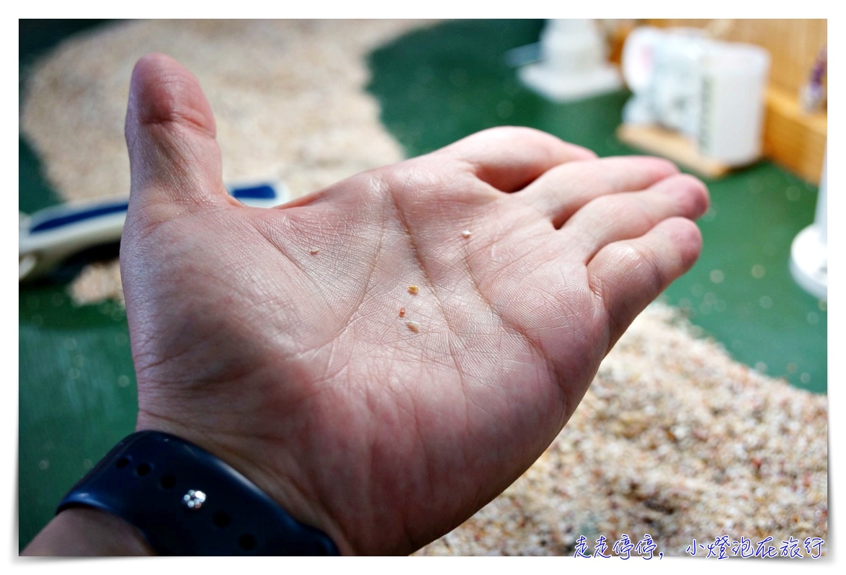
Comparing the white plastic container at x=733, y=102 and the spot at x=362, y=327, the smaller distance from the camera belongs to the spot at x=362, y=327.
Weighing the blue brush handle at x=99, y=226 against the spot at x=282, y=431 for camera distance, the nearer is the spot at x=282, y=431.
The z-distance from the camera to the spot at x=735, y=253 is fifty-seven centimetres.
